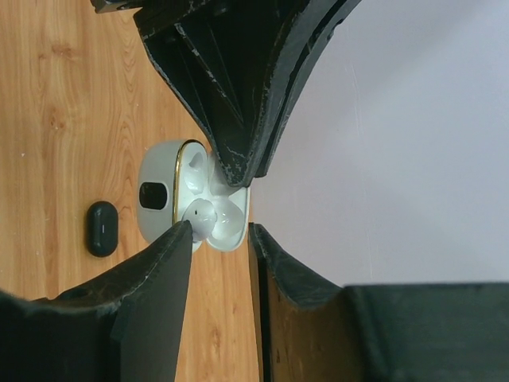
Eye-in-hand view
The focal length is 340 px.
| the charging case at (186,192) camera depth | 15 cm |
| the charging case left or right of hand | Left |
